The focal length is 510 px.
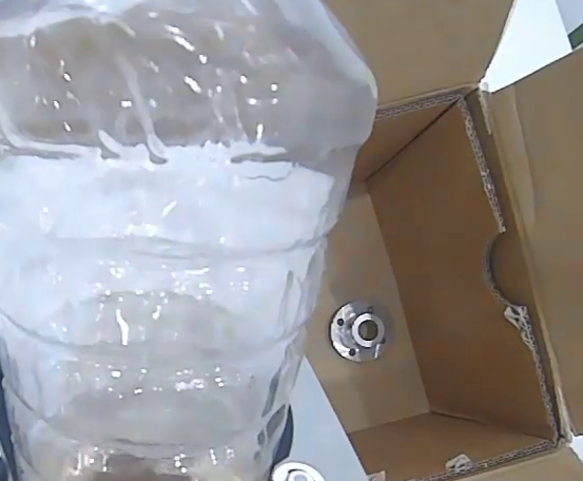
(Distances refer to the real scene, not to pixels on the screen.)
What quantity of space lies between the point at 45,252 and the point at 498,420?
42.7 cm

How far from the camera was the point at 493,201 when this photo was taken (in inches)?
15.30

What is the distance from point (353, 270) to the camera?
51.6cm

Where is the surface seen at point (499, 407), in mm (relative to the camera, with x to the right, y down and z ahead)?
(159, 128, 420)

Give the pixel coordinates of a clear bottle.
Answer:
[161,223]

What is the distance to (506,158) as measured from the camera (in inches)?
14.96

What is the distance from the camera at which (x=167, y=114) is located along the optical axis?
0.07 meters

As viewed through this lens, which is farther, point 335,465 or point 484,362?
point 484,362

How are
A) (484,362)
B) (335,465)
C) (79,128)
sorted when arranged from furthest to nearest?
1. (484,362)
2. (335,465)
3. (79,128)

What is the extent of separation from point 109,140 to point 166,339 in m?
0.03

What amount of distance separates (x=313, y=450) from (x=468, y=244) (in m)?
0.34

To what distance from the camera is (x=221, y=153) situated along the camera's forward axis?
75 millimetres

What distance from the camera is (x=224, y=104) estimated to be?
0.245 feet

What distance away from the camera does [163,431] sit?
80 millimetres

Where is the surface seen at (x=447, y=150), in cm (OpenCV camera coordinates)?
(10.6, -6.0, 41.8)

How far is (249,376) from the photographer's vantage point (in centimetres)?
8.6

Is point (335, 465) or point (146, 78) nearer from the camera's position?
point (146, 78)

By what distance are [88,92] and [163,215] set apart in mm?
19
